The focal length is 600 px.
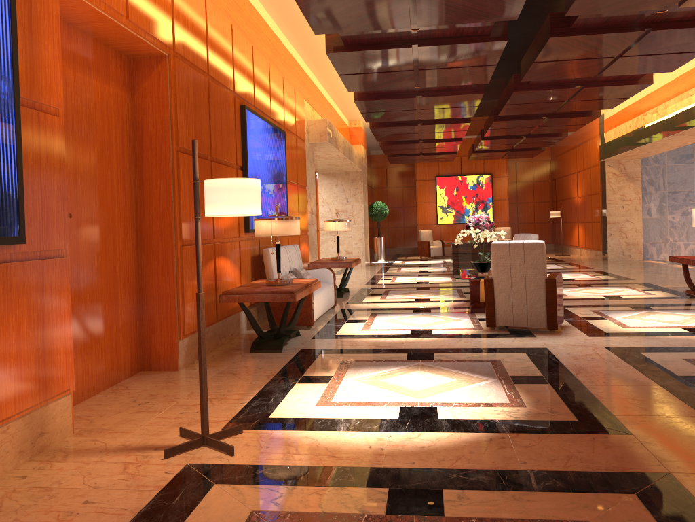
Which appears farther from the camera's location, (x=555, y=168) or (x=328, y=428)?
(x=555, y=168)

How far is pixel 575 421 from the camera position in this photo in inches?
137

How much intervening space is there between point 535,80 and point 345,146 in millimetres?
5375

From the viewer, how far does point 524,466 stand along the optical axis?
2.86m

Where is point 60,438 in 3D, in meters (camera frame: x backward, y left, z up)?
(-3.42, 1.63, -1.14)

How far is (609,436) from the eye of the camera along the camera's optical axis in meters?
3.21

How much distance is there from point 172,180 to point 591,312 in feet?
17.4

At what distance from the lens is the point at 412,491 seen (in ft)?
8.64

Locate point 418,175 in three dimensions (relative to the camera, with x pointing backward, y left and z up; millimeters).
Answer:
(-21643, -2552, 2224)

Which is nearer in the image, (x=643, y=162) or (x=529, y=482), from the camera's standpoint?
(x=529, y=482)

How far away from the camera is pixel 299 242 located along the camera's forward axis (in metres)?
9.87

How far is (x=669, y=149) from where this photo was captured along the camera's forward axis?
14099mm

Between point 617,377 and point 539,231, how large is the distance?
1968 centimetres

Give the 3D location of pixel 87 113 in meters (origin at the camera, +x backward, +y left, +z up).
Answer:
(-4.39, 1.90, 0.90)

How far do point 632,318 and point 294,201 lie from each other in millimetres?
5097

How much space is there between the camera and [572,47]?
7434mm

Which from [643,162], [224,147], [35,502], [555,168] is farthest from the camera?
[555,168]

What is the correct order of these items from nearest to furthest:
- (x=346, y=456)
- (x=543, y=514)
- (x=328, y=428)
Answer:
(x=543, y=514) → (x=346, y=456) → (x=328, y=428)

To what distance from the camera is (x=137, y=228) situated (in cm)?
507

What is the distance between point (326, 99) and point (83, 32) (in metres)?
9.05

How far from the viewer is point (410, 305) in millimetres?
8685

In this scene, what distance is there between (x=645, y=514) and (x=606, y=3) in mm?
5122
